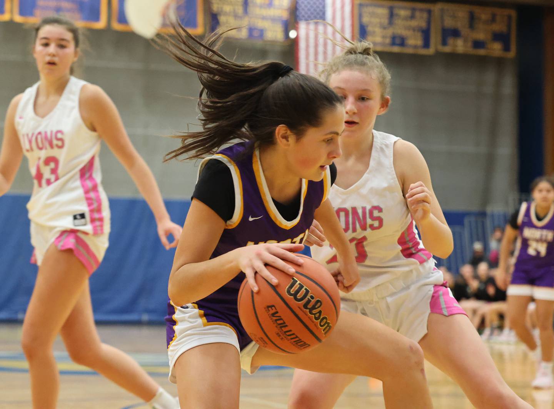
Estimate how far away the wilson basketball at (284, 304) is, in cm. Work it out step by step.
Opposite edges: (237, 303), (340, 303)
True size ≈ 30.3 cm
Size in pixels = 340 − 237 = 103 px
Focal length ≈ 700 px
Depth = focal length × true size / size in pixels = 700 × 30.3 / 103 = 205.9 cm
